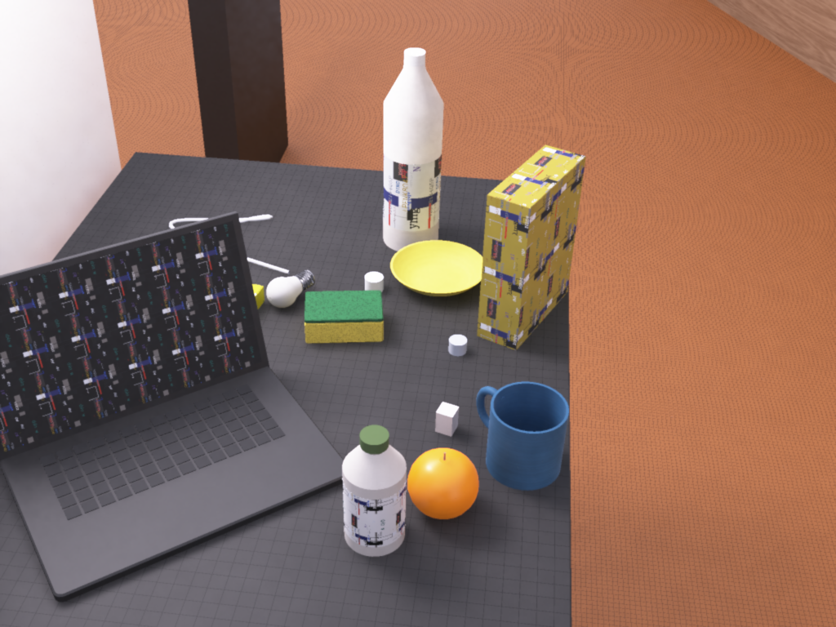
I want to know how far the bowl located at column 438, row 268 is from the camera.
Approx. 1.52 metres
Give me the range from the camera to the sponge located at column 344, row 317.
Approx. 1.35 metres
Which is farther from the spot the photo was taken from, the surface at column 829, row 455 or the box located at column 529, row 245?
The surface at column 829, row 455
